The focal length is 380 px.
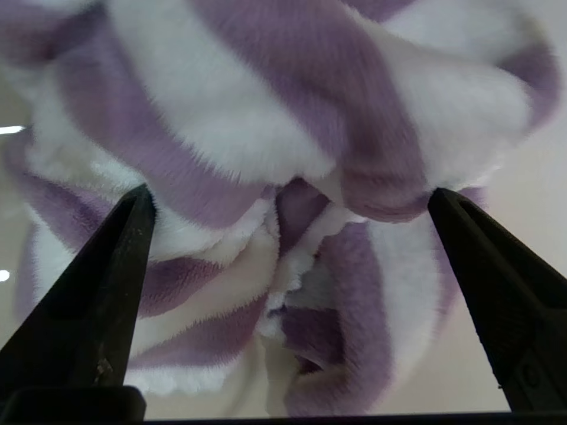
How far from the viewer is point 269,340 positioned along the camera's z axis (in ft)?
0.620

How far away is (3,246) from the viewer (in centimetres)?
15.4

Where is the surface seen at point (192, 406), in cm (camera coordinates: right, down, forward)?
(-4.8, 10.1, 19.5)

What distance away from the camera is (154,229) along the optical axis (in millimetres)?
118

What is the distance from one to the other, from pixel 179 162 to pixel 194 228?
0.023 m

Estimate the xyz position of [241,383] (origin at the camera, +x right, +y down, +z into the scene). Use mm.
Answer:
(-21, 88, 193)

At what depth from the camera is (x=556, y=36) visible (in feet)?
0.595

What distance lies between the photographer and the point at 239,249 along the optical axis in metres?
0.139

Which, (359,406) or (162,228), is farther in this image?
(359,406)

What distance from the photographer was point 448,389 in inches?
8.30

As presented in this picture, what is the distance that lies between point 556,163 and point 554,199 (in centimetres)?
1.8

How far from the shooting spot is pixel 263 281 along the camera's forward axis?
0.156 m

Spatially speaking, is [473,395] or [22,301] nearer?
[22,301]

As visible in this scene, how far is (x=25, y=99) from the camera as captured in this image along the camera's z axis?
144mm

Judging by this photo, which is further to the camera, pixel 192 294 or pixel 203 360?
pixel 203 360

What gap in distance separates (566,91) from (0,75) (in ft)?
0.820

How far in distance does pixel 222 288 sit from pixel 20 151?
0.296 ft
